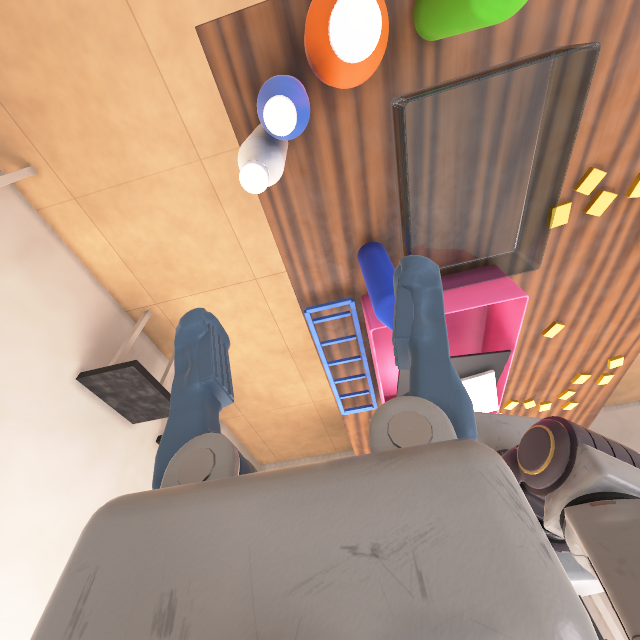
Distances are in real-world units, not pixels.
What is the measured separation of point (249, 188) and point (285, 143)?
184mm

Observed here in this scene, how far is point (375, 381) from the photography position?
101.6 cm

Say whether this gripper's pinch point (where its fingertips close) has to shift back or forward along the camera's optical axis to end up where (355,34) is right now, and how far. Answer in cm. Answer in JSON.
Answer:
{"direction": "forward", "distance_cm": 20.3}

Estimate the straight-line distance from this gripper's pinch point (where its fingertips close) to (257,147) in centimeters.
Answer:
33.4

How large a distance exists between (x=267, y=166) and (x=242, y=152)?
4.7 centimetres

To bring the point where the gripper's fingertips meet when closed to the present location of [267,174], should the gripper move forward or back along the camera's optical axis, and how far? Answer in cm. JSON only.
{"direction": "forward", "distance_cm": 21.8}

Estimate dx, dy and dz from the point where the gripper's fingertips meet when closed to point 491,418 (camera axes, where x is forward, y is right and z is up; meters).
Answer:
(0.335, 0.276, -0.162)

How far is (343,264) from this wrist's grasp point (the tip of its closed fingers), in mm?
609

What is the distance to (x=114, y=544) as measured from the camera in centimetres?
4.6

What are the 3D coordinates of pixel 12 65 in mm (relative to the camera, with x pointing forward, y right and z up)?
(1001, -1056, 874)

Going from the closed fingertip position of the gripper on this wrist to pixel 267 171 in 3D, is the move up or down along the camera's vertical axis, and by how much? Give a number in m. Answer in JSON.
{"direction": "up", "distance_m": 0.169}

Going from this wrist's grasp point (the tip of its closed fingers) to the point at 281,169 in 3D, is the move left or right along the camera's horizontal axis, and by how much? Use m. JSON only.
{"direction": "left", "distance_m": 0.047}

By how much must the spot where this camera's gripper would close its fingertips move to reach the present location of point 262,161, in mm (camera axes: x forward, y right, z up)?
(237, -65, 188)

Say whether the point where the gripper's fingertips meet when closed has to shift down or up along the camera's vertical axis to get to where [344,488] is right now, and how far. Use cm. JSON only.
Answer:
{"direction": "down", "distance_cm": 3.2}

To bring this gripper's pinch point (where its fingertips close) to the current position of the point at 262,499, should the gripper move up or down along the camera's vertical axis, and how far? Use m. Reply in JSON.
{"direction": "down", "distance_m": 0.035}

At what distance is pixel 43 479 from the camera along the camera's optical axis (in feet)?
3.627

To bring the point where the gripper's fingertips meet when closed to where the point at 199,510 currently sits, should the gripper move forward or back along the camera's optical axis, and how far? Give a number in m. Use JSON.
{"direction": "back", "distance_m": 0.076}

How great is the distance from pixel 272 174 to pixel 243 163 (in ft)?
0.124

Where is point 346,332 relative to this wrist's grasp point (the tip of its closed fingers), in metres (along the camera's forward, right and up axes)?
(0.737, 0.084, -0.044)

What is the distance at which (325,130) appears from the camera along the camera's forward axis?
1.753 ft
